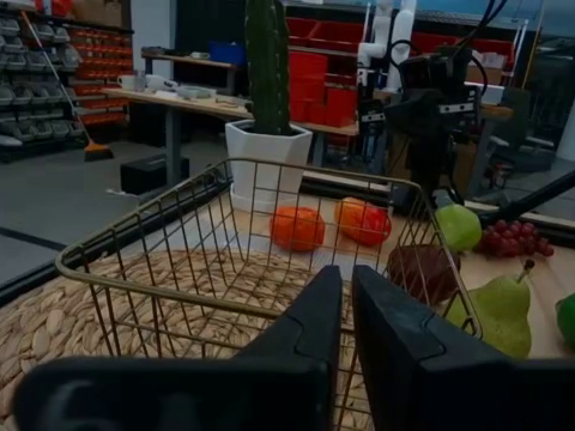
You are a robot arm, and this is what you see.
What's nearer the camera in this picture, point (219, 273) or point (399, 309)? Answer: Point (399, 309)
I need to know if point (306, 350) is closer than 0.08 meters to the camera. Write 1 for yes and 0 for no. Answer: 1
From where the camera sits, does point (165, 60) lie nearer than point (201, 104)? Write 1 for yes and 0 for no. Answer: 0
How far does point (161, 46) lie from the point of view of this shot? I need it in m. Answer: 4.96 meters
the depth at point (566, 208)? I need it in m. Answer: 3.52 meters
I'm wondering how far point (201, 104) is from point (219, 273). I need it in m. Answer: 2.34 meters
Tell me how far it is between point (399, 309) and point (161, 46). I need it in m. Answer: 5.56 meters
